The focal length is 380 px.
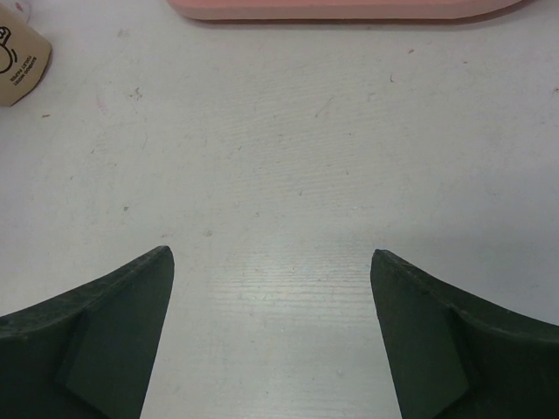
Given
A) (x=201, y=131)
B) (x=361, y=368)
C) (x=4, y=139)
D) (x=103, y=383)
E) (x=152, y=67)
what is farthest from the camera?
(x=4, y=139)

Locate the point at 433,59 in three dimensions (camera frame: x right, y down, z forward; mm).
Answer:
(120, -117, 294)

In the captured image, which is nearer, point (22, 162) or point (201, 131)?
point (201, 131)

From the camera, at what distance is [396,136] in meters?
0.28

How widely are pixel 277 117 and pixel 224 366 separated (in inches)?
7.93

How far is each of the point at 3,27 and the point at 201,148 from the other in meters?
0.28

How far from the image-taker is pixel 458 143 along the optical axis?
26.7 cm

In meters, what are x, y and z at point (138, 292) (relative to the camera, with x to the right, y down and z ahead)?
(-0.041, 0.025, 0.111)

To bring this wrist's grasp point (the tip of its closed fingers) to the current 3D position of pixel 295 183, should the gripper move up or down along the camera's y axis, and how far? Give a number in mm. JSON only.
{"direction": "up", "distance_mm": 38}

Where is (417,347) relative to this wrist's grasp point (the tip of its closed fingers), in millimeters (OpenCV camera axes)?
(40, 19, -49)

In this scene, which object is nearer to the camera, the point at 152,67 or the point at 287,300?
the point at 287,300

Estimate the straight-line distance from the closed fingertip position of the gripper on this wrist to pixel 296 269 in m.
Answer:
0.13

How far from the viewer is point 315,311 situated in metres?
0.26

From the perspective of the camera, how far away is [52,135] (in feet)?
1.35

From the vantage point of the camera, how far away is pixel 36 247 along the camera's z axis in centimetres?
36.7

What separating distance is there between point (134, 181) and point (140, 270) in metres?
0.26

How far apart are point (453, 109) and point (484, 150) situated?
39 mm

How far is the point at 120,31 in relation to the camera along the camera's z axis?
1.421 ft

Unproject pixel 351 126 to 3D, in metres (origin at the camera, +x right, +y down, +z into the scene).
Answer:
(0.057, -0.066, 0.299)

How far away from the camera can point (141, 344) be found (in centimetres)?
11.4

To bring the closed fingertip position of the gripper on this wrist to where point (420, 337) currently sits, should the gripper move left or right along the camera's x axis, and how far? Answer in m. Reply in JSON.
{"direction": "right", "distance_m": 0.040}

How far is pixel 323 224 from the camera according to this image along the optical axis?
28.0cm

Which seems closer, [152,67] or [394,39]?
[394,39]

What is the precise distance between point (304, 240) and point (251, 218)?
4.7 cm

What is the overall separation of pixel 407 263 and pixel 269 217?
0.18m

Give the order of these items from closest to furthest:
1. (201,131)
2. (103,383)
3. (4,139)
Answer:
(103,383), (201,131), (4,139)

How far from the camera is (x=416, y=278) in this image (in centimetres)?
10.7
